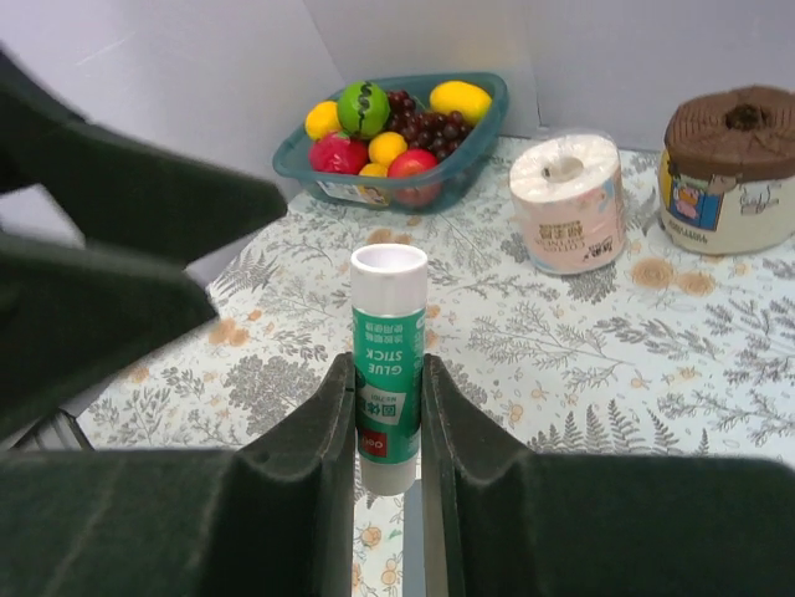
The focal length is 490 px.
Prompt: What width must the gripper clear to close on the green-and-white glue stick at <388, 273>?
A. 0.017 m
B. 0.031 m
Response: A

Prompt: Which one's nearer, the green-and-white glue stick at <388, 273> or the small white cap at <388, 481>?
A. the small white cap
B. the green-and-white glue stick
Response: B

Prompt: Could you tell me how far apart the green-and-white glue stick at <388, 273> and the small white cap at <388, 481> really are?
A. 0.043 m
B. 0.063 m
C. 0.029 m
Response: B

